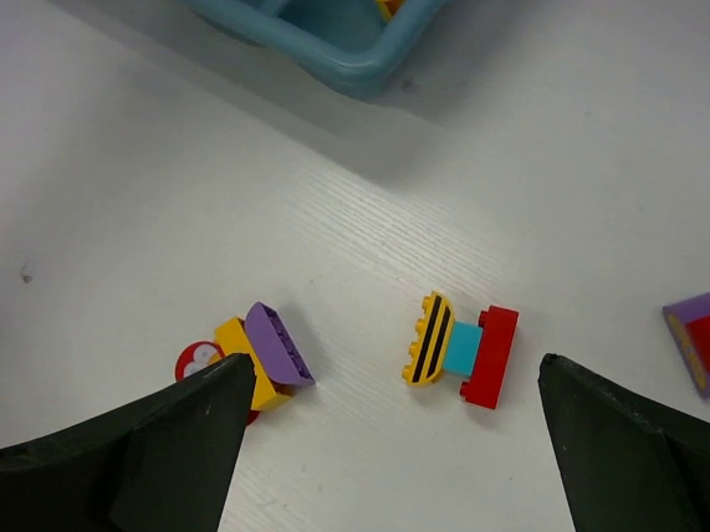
Question: Answer right or left: where is the purple brick at 286,367 relative to the small teal brick at 465,336 in the photo?
Answer: left

Question: I'm curious, is the small teal brick at 465,336 wider than 3 cm?
Answer: no

